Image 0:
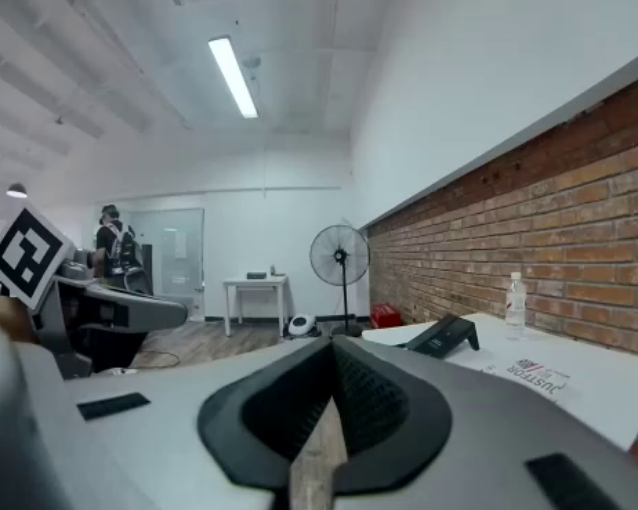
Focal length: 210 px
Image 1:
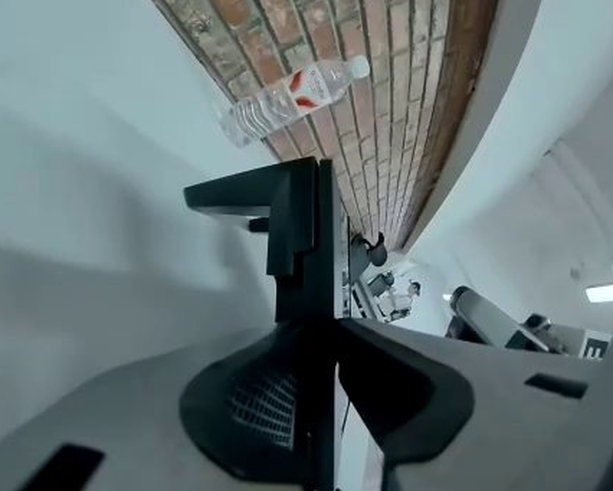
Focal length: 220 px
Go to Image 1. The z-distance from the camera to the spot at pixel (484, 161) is 0.77 meters.
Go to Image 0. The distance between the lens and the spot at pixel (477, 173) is 0.81 meters.
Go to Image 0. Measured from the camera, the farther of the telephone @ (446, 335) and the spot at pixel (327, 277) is the spot at pixel (327, 277).
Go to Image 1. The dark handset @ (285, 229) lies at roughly 0.11 meters from the camera.
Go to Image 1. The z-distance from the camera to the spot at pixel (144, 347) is 0.08 meters.
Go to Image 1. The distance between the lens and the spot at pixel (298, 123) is 0.47 meters.
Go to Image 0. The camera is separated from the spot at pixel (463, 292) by 0.99 meters.
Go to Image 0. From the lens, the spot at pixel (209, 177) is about 3.23 meters away.
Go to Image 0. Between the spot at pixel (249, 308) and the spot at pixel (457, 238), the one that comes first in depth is the spot at pixel (457, 238).
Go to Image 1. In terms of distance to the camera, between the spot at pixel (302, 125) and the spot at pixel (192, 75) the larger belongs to the spot at pixel (302, 125).
